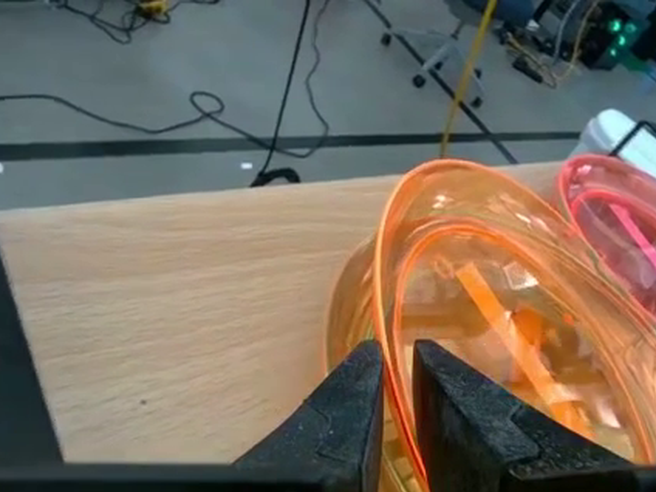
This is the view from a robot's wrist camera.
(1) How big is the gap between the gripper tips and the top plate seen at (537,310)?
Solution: 11.1 cm, roughly.
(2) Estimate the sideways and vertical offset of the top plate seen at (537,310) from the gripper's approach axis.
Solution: Go 6.3 cm to the right and 2.3 cm down.
